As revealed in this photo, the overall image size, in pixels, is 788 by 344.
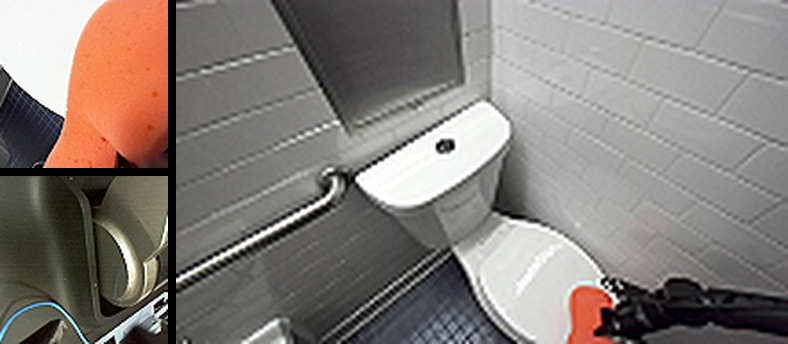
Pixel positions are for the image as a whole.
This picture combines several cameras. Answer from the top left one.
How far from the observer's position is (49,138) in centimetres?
99.4

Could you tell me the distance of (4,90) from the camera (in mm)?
1065

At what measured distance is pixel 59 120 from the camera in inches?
36.16

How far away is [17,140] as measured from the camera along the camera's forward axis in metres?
1.162

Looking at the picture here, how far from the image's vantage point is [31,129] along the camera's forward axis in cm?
106.4

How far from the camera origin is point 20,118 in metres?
1.091

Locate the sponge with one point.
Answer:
(147,81)

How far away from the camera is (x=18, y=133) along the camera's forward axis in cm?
113.5

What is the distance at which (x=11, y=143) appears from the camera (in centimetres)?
120.2
